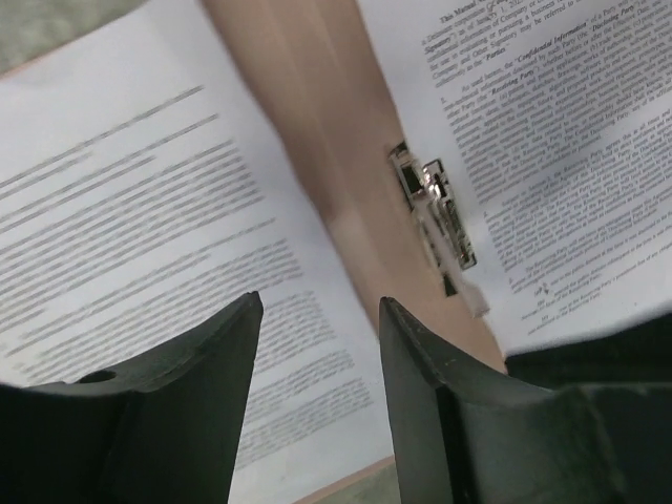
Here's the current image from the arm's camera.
**Find out if pixel (475, 340) is farther than 10 cm from the camera**
yes

**Locate the metal clip with one point.**
(435, 214)

**Could you work out the distance between pixel (182, 302) and pixel (253, 404)? Answer in centimeters.**
8.1 cm

